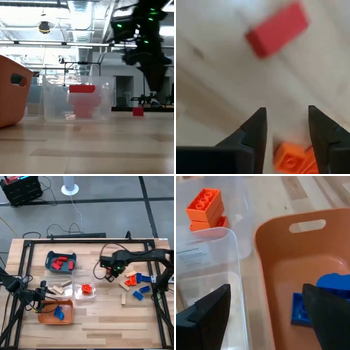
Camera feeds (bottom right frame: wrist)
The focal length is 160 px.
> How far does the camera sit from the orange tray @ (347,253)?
21.4 cm.
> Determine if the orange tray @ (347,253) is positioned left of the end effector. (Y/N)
N.
